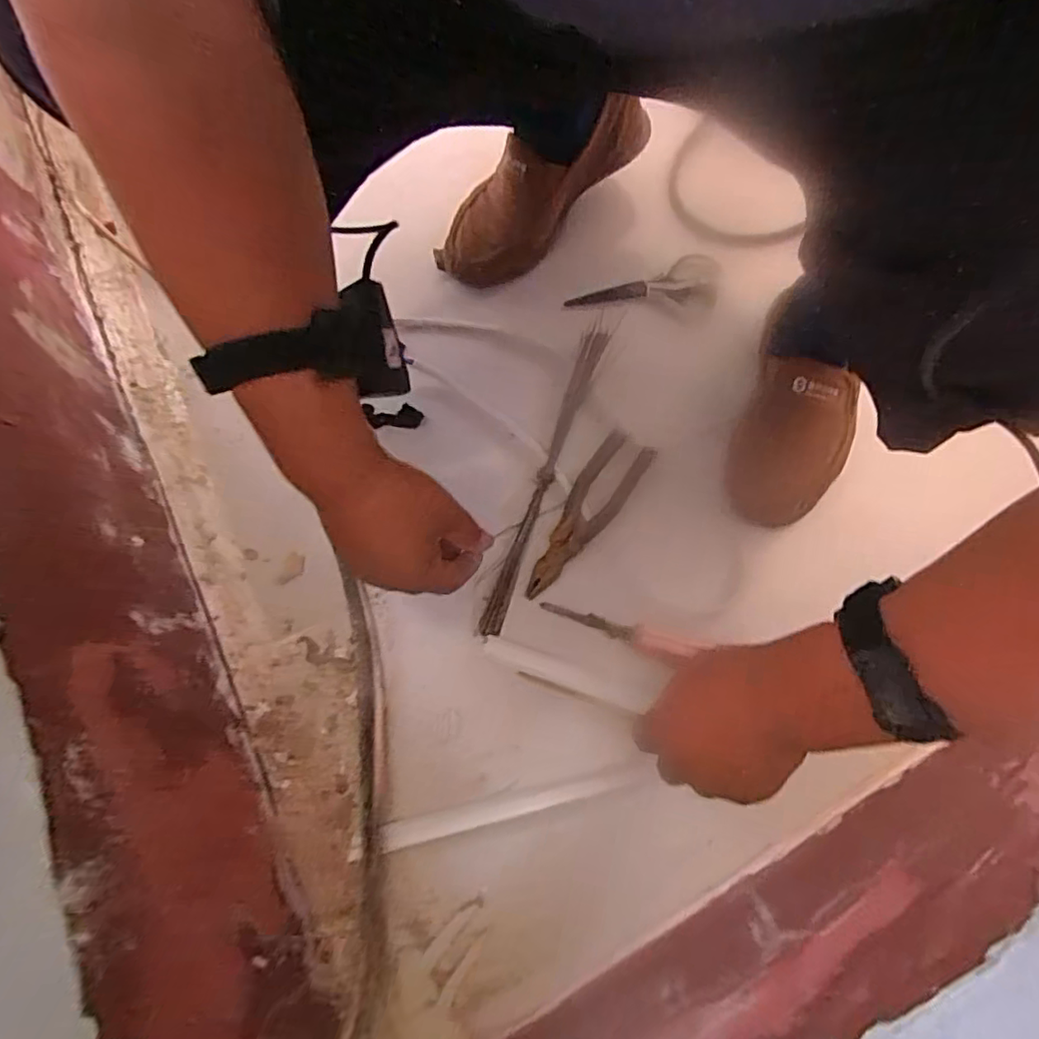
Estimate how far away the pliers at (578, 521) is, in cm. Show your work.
Edges: (630, 444), (527, 598)
True size across the view: about 16.5 cm
Apparent size = sqrt((630 - 527)^2 + (598 - 444)^2) = 185 px
Focal length: about 600 px
Depth = focal length * true size / apparent size = 600 * 16.5 / 185 = 53.5 cm
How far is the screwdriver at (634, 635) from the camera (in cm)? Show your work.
Edges: (539, 607), (697, 655)
True size across the view: about 13.8 cm
Apparent size = sqrt((697 - 539)^2 + (655 - 607)^2) = 165 px
Depth = focal length * true size / apparent size = 600 * 13.8 / 165 = 50.2 cm
